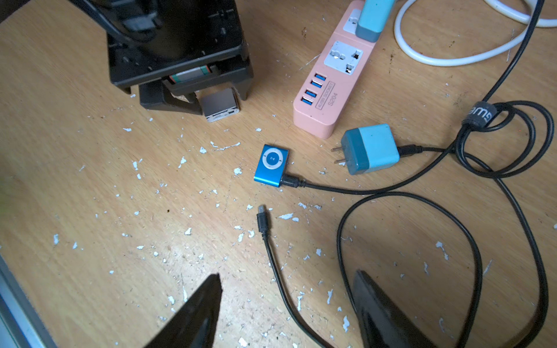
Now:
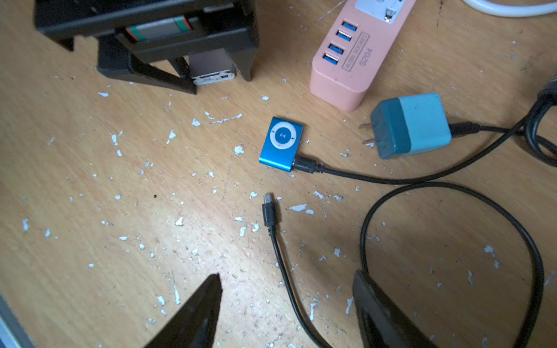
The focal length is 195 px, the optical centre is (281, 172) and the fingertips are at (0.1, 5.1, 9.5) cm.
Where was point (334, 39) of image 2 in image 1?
[309, 86]
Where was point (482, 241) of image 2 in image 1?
[433, 238]
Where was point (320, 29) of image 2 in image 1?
[300, 76]
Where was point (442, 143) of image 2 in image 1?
[393, 162]
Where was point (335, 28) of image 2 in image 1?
[309, 78]
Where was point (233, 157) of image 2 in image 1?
[233, 177]
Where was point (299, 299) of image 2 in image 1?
[288, 293]
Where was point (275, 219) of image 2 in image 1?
[267, 226]
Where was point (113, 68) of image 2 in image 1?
[152, 102]
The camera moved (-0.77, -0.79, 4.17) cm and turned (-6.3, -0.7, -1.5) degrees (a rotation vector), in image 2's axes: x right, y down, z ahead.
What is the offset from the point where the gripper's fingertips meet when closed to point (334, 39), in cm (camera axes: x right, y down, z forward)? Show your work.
In image 1: (309, 86)
Lens distortion: small
With the camera's turn undone = (309, 86) rotated by (6.3, 0.7, 1.5) degrees = (316, 60)
Parallax in y = 60 - 39 = 21 px
Pixels from centre = 60 - 172 = -112 px
Depth = (focal length · move down - pixels from centre · move ahead) / parallax = (195 · (-0.79) - (-112) · 4.17) / 21 = (-154.05 - (-467.04)) / 21 = 312.99 / 21 = 14.9 cm
Right of the camera ≈ 4.1 cm
Down from the camera ≈ -9.5 cm
From the fingertips = (right, down, depth) - fingertips = (4.1, -9.5, 14.9) - (0.1, 5.1, 9.5) = (4.0, -14.6, 5.4) cm
Between the fingers? no
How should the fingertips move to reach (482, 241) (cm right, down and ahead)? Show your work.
In image 1: (433, 238)
Lens distortion: small
With the camera's turn undone = (433, 238) rotated by (6.3, 0.7, 1.5) degrees = (431, 219)
Parallax in x = 431 - 482 = -51 px
Pixels from centre = 431 - 281 = 150 px
Depth = (focal length · move right - pixels from centre · move ahead) / parallax = (195 · (-0.77) - 150 · 4.17) / (-51) = (-150.15 - 625.5) / (-51) = -775.65 / (-51) = 15.2 cm
Right of the camera ≈ 15.6 cm
Down from the camera ≈ 5.0 cm
From the fingertips = (right, down, depth) - fingertips = (15.6, 5.0, 15.2) - (0.1, 5.1, 9.5) = (15.5, -0.1, 5.7) cm
Between the fingers? no
